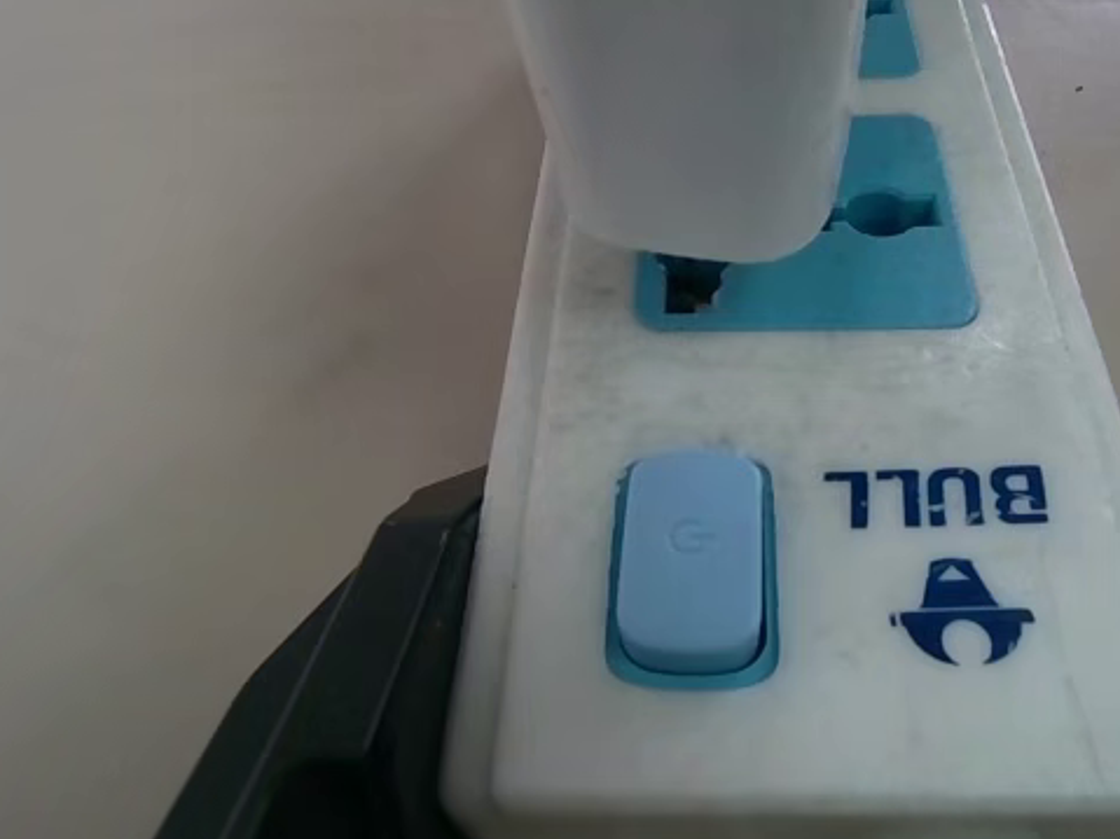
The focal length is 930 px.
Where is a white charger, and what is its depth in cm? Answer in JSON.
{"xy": [679, 50], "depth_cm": 6.3}
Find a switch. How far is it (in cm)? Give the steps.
Pixel: (693, 569)
Edges: (688, 452), (688, 674)
Size in the image = 674 - 452 = 222 px
True size ≈ 1.8 cm
Depth = focal length · true size / size in the image = 930 · 1.8 / 222 = 7.5 cm
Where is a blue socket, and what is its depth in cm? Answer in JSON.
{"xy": [887, 246], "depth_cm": 9.4}
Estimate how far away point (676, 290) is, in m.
0.092
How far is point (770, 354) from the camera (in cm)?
8.6
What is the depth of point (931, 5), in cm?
12.2
